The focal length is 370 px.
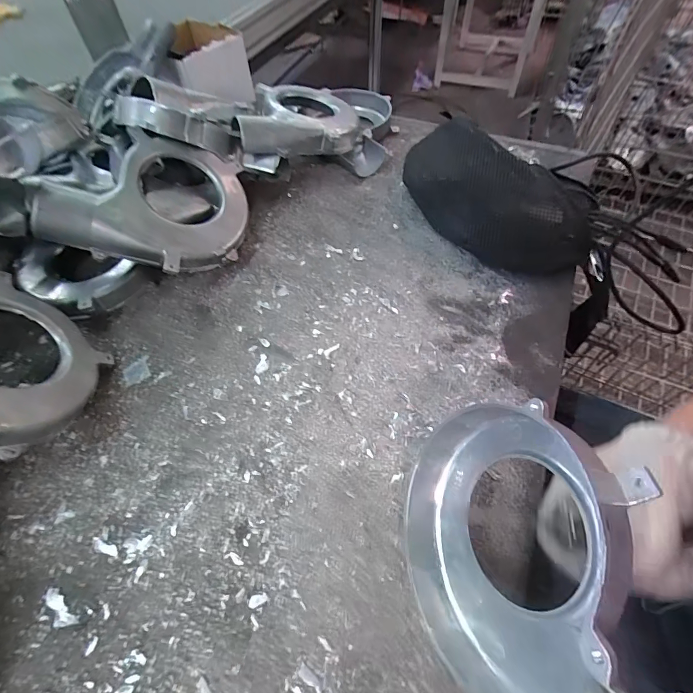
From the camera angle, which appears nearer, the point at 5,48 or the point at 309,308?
the point at 309,308

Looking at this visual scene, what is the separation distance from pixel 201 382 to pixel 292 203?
0.284m

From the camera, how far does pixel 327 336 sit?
38.8cm

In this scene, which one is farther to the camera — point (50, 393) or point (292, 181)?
point (292, 181)

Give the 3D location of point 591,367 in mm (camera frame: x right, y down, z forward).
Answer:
(525, 46, 794)

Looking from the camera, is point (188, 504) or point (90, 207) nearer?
point (188, 504)

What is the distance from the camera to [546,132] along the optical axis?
1.495 m

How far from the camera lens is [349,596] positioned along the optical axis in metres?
0.262

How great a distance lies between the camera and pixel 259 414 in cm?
34.2

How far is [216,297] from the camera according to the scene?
42.0 centimetres

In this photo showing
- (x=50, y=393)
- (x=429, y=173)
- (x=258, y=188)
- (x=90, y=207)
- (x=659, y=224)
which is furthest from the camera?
(x=659, y=224)

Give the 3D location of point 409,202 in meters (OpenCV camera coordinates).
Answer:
(0.086, -0.196, 0.505)

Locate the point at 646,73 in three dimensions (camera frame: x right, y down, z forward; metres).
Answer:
(0.959, -0.873, 1.188)

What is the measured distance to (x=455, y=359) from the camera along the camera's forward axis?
1.212 feet

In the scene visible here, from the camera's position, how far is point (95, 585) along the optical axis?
27.0 cm

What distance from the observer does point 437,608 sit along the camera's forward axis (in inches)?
9.67

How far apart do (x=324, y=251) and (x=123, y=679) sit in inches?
16.34

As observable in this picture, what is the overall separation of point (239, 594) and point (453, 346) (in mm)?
280

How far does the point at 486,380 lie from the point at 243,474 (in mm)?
236

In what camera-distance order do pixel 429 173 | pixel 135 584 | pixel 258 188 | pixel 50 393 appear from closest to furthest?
pixel 135 584, pixel 50 393, pixel 429 173, pixel 258 188

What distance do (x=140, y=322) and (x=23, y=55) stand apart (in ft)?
4.087

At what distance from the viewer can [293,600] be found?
0.262m

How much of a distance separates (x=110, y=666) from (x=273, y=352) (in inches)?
10.14
